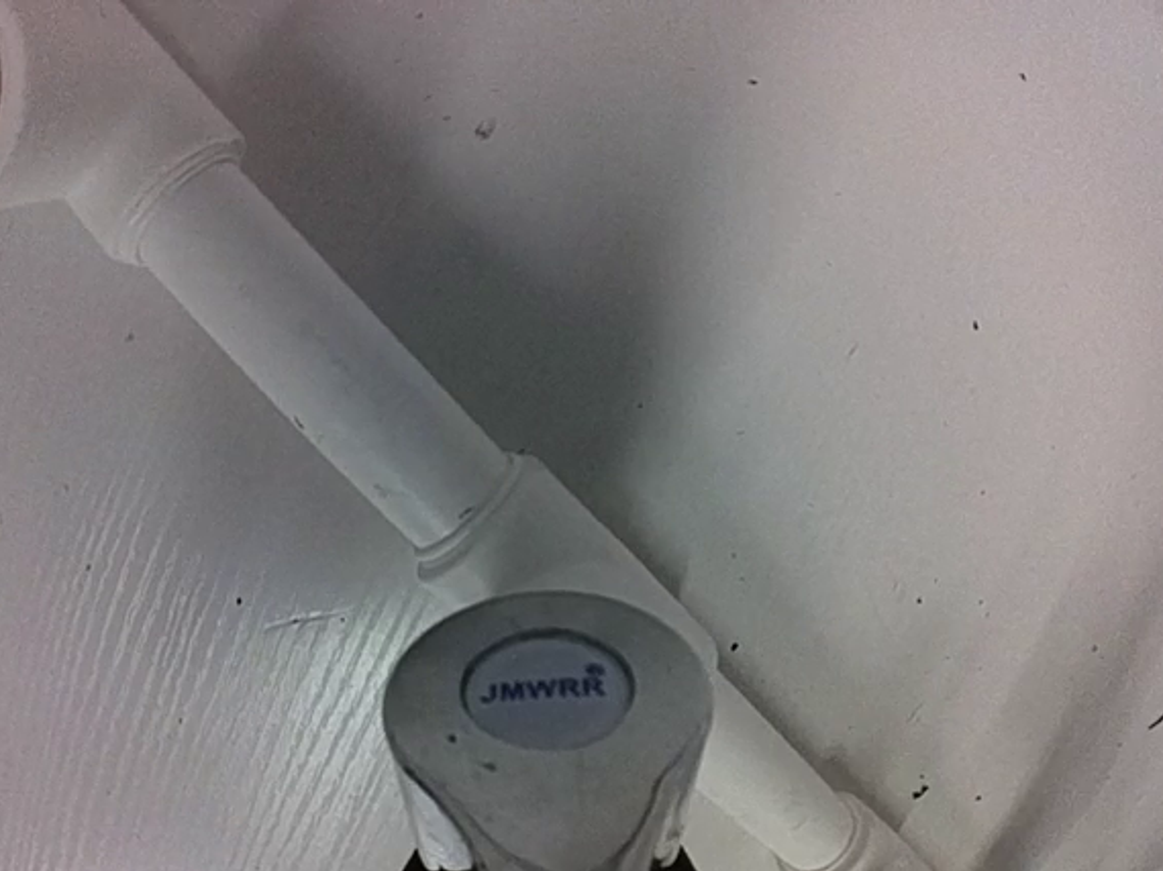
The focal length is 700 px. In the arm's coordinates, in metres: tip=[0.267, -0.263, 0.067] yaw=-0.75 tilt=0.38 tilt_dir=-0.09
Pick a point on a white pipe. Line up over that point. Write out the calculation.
White pipe: pixel (217, 243)
Spot straight below the gripper: (468, 636)
Error right in the image ≈ -0.046 m
Error up in the image ≈ 0.088 m
Image right, in the arm's axes = (cos(yaw), sin(yaw)) = (cos(-0.75), sin(-0.75)) = (0.732, -0.682)
Image up, in the arm's axes = (-sin(yaw), cos(yaw)) = (0.682, 0.732)
Move = error right × image right + error up × image up = -0.046 × (0.732, -0.682) + 0.088 × (0.682, 0.732) = (0.026, 0.096) m
New position = tip + move = (0.267, -0.263) + (0.026, 0.096) = (0.293, -0.167) m
Length of the move = √(0.026² + 0.096²) = 0.099 m
Lined up before the move (within 0.02 m)? 0.099 ≥ 0.02, so no
